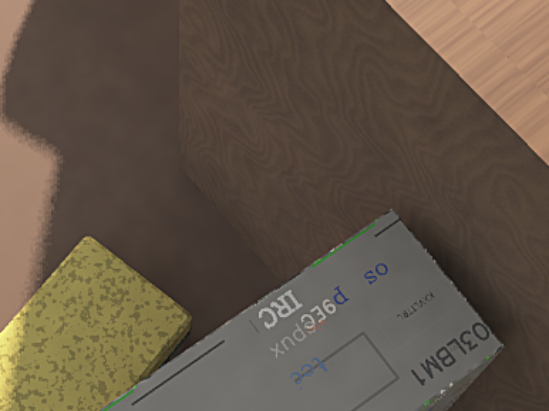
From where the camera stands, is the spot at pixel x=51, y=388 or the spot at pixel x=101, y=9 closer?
The spot at pixel x=51, y=388.
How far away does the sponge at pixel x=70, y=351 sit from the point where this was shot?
Approximately 62.8 cm.
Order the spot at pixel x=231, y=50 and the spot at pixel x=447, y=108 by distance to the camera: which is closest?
The spot at pixel x=447, y=108.
